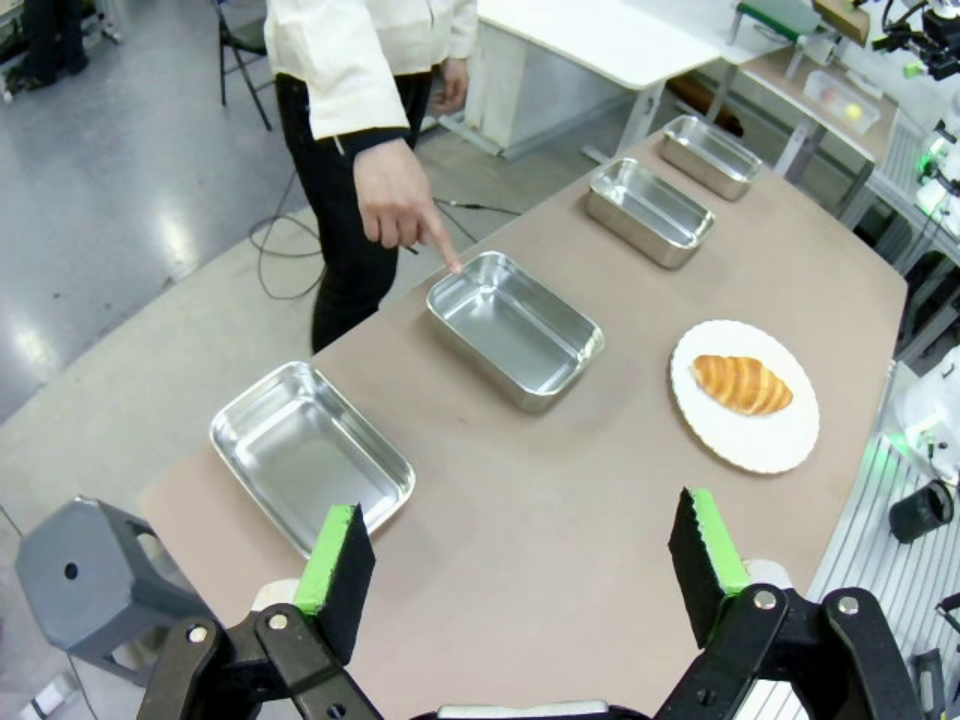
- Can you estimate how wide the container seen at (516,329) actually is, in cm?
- 18.3 centimeters.
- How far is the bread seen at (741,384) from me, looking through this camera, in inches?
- 23.9 inches.
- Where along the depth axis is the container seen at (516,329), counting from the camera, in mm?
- 642 millimeters.
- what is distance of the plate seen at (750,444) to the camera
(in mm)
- 594 millimeters.
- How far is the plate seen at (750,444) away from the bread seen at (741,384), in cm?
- 7.3 centimeters.
